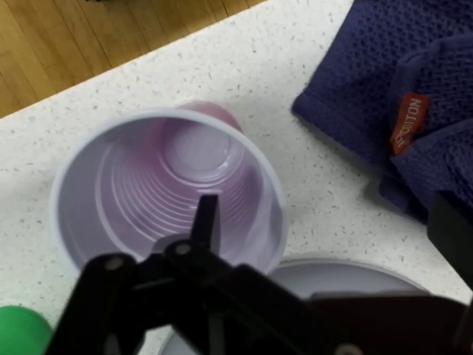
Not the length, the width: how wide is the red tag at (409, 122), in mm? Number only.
15

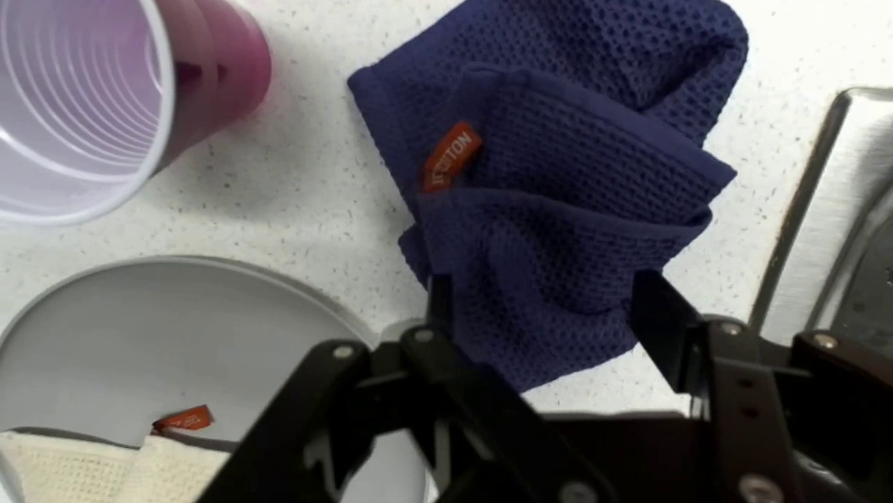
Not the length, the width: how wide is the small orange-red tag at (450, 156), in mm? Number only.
15

